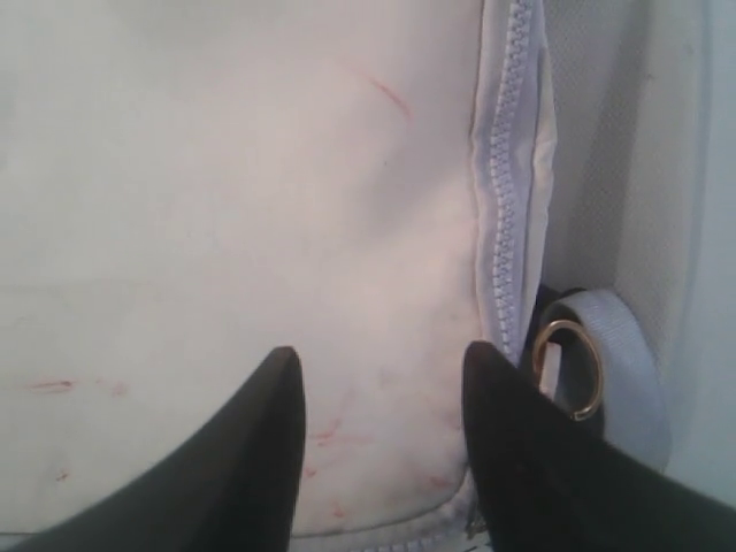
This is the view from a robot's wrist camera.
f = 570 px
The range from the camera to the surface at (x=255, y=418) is nine centimetres.
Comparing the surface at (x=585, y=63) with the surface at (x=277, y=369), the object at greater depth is the surface at (x=585, y=63).
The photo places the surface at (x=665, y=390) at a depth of twenty-three centimetres.
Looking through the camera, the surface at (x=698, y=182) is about twenty-three centimetres away.
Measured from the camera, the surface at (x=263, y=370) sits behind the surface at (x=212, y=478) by three centimetres.
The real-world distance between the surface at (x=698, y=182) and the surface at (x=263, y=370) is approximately twenty centimetres.
